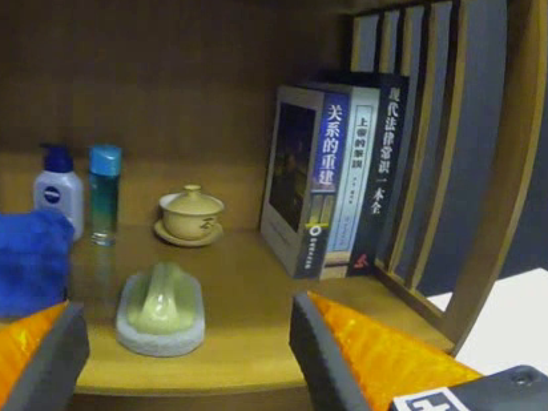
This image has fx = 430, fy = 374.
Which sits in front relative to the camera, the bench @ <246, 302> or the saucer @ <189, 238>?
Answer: bench
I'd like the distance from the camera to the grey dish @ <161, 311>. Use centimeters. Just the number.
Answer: 33.8
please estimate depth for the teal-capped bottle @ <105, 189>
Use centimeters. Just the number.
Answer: 49.9
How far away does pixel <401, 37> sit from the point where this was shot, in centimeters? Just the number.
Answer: 45.7
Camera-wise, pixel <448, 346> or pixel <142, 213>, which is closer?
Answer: pixel <448, 346>
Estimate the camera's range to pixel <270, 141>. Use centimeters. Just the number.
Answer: 60.9
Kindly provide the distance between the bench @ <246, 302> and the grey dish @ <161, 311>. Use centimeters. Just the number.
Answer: 12.6
